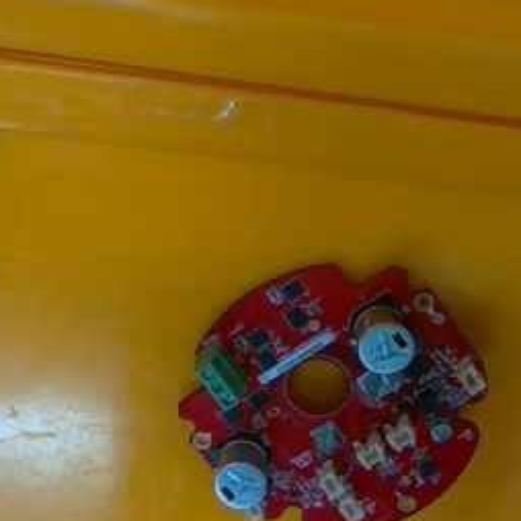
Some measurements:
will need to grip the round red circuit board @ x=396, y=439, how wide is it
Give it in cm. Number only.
9.1
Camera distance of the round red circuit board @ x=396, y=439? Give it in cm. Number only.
25.1
